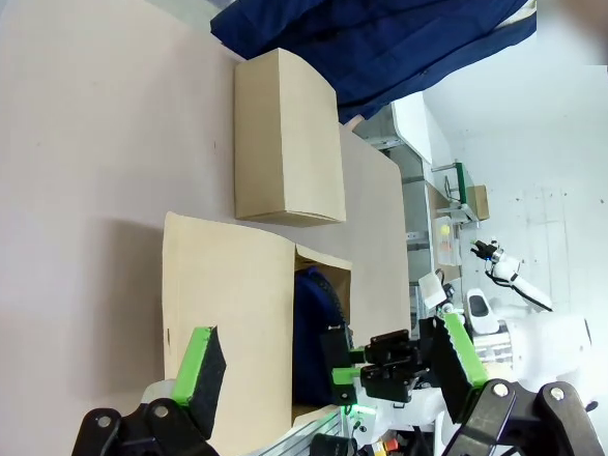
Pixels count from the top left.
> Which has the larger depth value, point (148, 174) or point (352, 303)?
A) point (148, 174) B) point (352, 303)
B) point (352, 303)
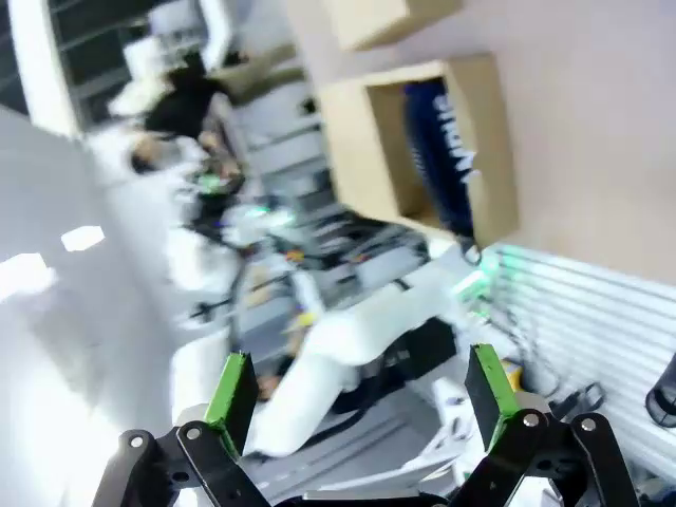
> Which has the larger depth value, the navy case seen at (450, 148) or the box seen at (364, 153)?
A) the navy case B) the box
B) the box
